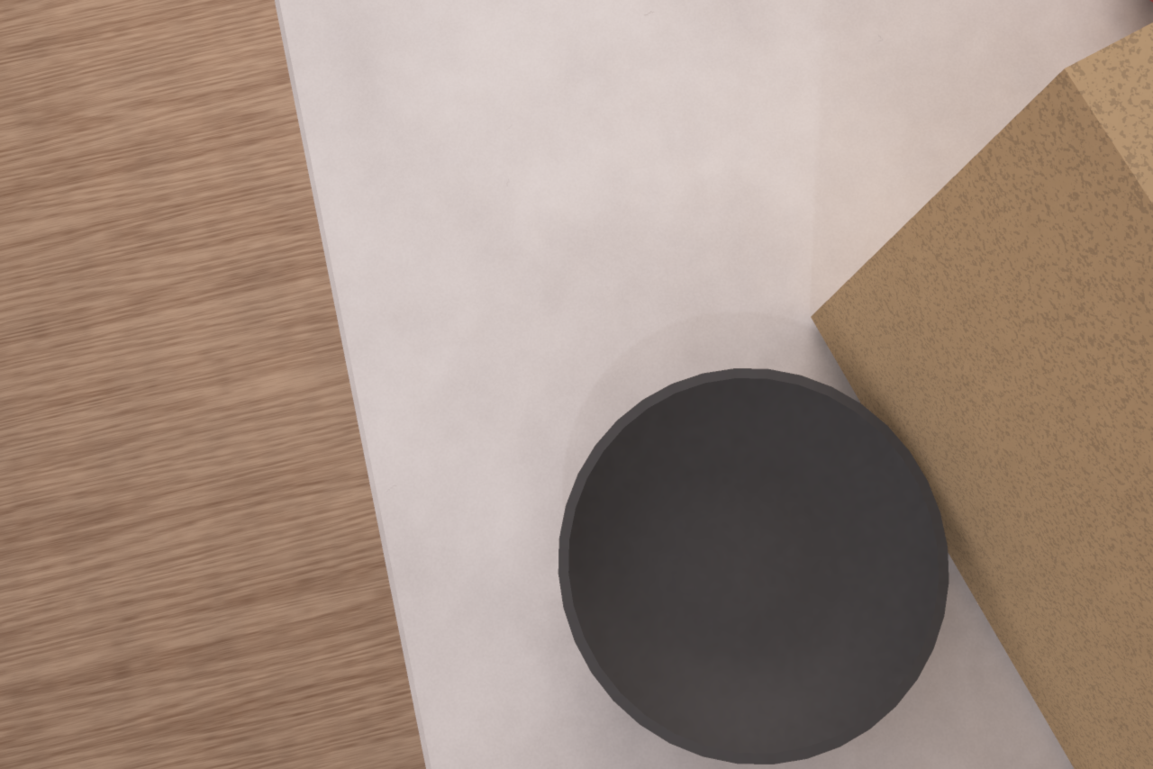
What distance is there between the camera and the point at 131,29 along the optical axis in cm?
104.6

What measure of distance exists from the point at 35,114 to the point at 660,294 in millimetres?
956

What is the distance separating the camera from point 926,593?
286 mm

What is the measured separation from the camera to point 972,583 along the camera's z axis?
0.302 meters

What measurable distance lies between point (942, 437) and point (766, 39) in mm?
153

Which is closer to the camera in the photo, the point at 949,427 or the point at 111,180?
the point at 949,427

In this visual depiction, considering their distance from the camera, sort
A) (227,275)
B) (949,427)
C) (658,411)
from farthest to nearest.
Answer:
1. (227,275)
2. (658,411)
3. (949,427)

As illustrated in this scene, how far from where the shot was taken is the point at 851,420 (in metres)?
0.294

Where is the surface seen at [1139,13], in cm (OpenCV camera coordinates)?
(19.3, -12.7, 33.9)

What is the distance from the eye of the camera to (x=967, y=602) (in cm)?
30.8

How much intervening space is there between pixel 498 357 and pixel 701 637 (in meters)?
0.109

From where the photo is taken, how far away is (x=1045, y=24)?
33.8 cm

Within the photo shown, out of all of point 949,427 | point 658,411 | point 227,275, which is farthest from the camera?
point 227,275

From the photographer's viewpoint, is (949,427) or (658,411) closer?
(949,427)

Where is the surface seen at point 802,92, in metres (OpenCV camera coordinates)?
(0.076, -0.099, 0.335)

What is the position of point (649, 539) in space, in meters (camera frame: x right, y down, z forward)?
(0.023, 0.048, 0.307)

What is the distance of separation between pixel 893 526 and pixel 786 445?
0.130 feet

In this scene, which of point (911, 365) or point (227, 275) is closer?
point (911, 365)

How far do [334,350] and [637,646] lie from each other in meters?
0.751

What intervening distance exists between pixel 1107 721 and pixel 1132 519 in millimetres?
90

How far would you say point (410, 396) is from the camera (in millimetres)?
319

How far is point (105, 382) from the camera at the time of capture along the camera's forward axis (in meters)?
0.986

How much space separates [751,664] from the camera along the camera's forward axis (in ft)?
0.986
